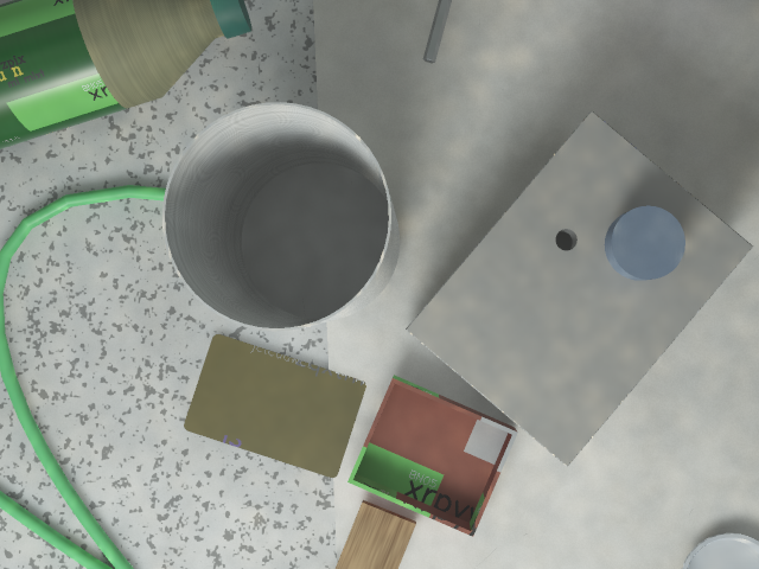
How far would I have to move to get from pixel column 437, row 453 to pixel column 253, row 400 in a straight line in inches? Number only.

4

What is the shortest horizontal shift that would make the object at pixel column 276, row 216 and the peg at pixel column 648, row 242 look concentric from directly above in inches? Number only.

6

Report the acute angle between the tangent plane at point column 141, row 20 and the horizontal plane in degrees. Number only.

30

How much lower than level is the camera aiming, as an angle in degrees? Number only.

86

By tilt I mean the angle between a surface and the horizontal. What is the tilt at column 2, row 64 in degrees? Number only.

12

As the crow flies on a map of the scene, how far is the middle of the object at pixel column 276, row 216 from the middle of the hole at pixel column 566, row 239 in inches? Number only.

5

